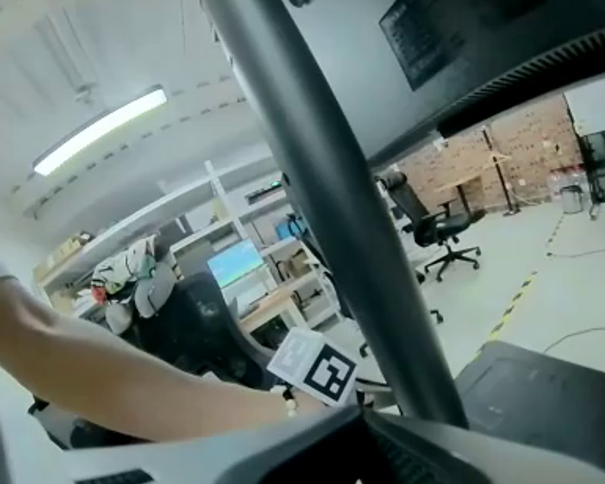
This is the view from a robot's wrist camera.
How far is the spot at pixel 277,272 to the spot at pixel 436,271, in cm? Round it. Just the number.
177
Let me know the depth of the spot at pixel 465,206. In cm, please. Round it. Just the number.
335
which one is more distant the spot at pixel 528,153 or the pole seen at 329,197
Don't guess: give "unknown" if it isn't shown.
spot at pixel 528,153
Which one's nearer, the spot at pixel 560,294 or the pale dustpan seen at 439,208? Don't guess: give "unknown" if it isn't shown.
unknown
